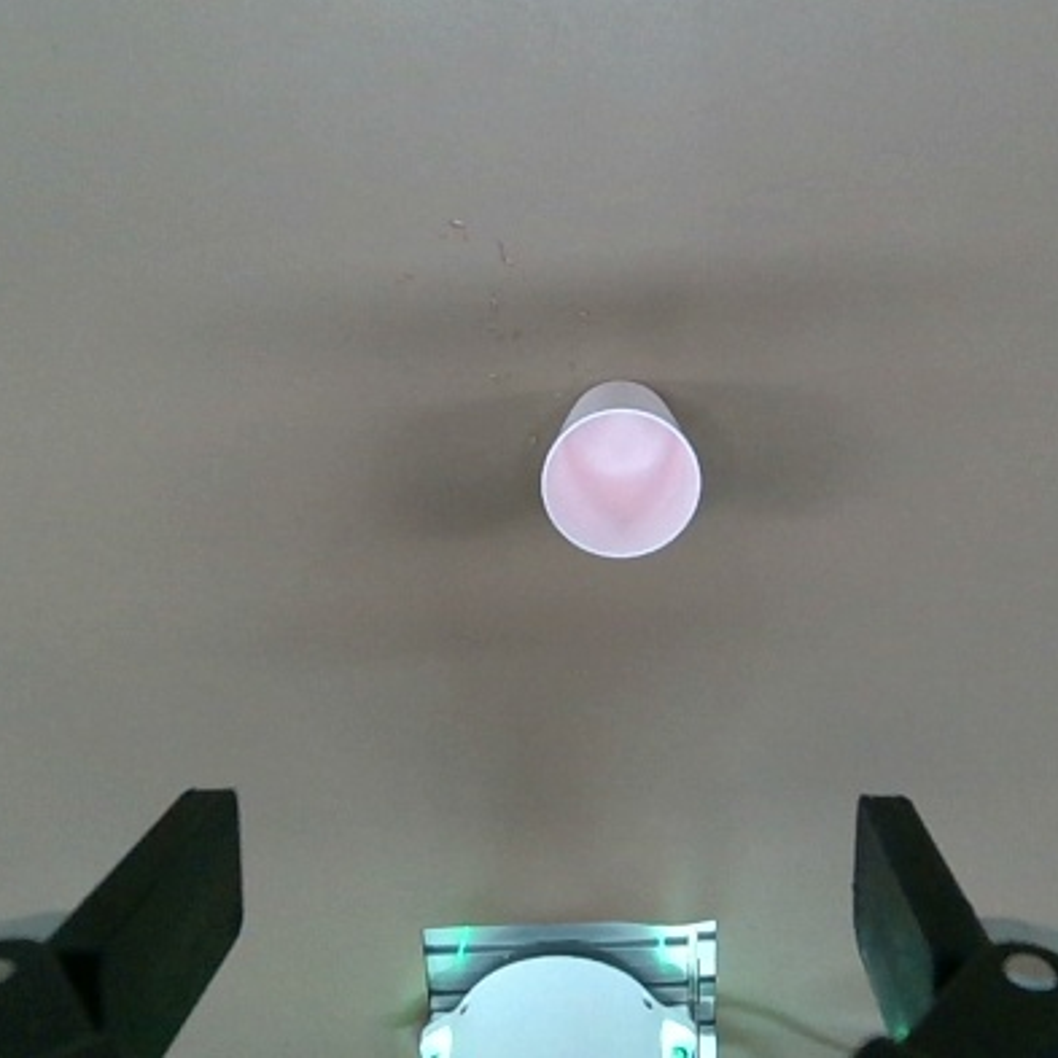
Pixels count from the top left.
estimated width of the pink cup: 7.8 cm
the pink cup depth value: 54.6 cm
